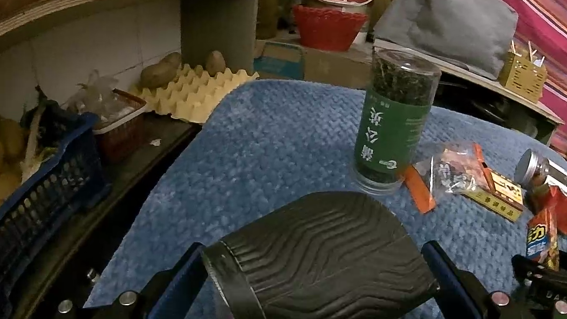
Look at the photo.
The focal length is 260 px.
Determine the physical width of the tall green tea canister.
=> 5.5 centimeters, roughly.
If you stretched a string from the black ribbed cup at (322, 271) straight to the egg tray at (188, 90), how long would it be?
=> Somewhere around 62.8 centimeters.
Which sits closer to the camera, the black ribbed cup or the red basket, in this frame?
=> The closer one is the black ribbed cup.
